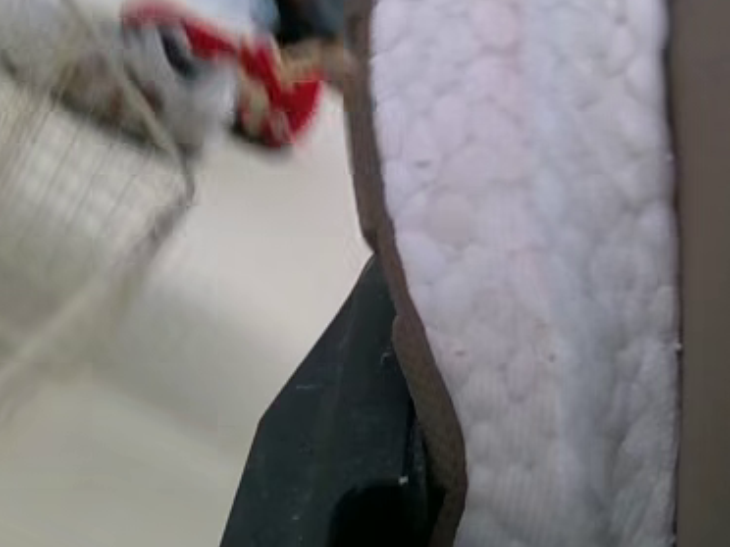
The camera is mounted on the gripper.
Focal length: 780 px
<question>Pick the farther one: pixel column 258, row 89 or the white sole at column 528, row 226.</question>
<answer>Pixel column 258, row 89.</answer>
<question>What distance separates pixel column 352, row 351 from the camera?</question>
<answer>Approx. 71 millimeters.</answer>
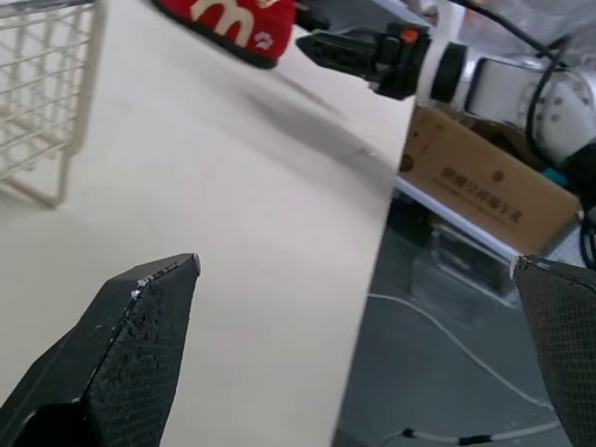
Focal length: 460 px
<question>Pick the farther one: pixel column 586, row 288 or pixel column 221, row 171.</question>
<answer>Pixel column 221, row 171.</answer>
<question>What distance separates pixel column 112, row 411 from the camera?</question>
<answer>Approx. 63 millimeters.</answer>
